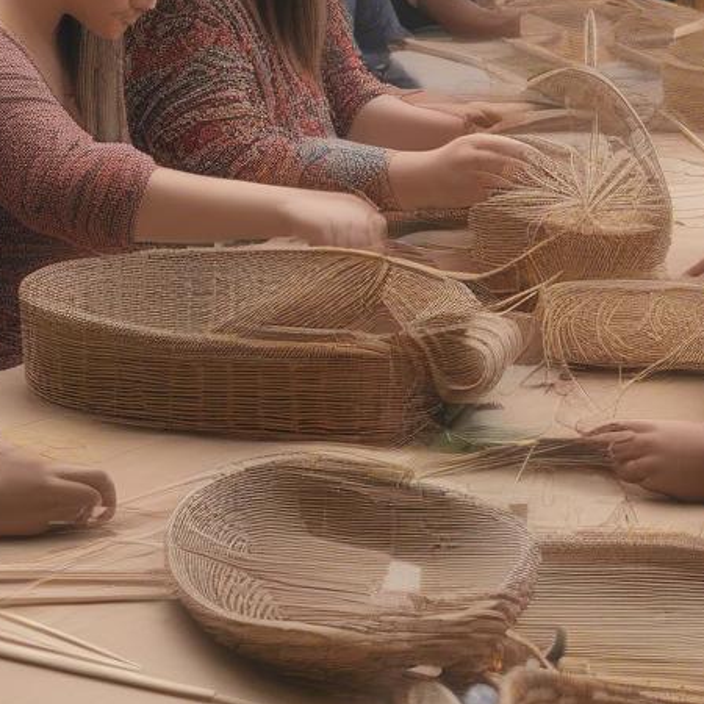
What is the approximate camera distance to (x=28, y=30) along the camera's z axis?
6.84 feet

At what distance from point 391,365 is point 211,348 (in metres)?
0.17

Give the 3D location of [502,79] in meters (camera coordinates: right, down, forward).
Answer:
(0.32, -0.58, 3.76)

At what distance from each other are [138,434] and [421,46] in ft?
7.84

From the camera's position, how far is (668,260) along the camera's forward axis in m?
2.37

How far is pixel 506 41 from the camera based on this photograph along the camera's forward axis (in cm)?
412

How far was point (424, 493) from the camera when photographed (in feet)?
4.72

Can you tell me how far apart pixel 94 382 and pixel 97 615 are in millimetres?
441

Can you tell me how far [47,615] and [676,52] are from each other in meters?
2.47

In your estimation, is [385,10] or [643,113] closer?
[643,113]

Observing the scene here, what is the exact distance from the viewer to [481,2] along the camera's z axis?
201 inches

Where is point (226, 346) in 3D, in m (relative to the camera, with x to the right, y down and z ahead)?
(-0.12, -0.01, 1.66)

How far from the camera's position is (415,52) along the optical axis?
423cm

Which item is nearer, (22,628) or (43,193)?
(22,628)

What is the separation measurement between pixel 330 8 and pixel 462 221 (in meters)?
0.52

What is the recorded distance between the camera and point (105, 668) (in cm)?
123

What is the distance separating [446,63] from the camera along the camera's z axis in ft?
13.7

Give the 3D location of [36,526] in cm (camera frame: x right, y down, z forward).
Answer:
(-25, 14, 144)

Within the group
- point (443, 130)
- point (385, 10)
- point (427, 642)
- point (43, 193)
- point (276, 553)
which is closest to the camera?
point (427, 642)

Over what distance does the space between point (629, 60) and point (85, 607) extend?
271 centimetres

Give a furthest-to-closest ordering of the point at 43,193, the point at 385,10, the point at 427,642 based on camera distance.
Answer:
the point at 385,10
the point at 43,193
the point at 427,642

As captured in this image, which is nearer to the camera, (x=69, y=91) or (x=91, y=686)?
(x=91, y=686)

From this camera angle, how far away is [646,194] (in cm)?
226
